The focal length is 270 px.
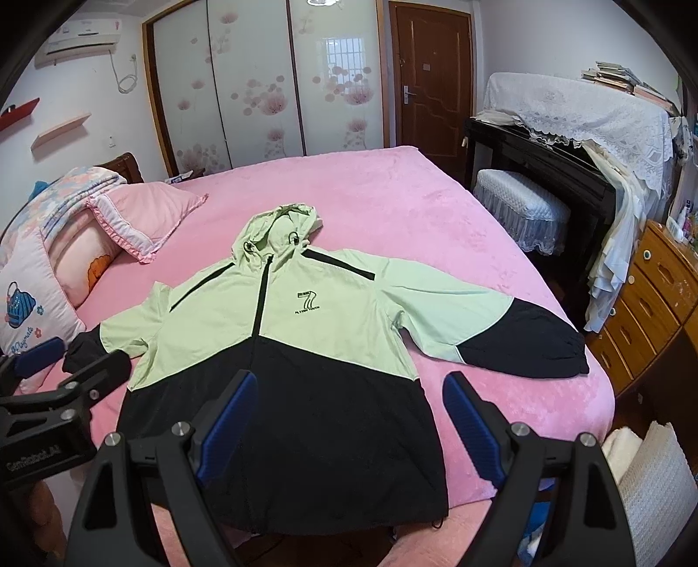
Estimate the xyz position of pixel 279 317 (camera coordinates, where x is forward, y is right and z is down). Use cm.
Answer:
(50.6, -13.6, 3.3)

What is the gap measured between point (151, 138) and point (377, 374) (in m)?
2.725

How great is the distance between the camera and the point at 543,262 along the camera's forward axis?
1295 millimetres

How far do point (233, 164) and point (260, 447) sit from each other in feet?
8.150

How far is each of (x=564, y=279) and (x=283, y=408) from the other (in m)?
1.608

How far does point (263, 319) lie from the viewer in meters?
0.502

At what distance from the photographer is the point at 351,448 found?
31.8 centimetres

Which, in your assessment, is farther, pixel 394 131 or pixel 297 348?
pixel 394 131

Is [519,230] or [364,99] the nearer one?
[519,230]

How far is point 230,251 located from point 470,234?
0.683 meters

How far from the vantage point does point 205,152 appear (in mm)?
1958

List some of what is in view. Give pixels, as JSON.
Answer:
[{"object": "lace-covered piano", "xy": [567, 144]}]

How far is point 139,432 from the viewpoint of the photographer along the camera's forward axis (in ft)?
1.039

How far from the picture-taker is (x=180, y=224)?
956 millimetres

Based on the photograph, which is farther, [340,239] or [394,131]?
[394,131]

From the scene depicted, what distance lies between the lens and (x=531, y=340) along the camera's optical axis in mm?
394

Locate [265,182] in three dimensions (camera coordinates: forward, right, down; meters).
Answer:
(1.187, -0.419, -0.582)

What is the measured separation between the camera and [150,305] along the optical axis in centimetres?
54.5
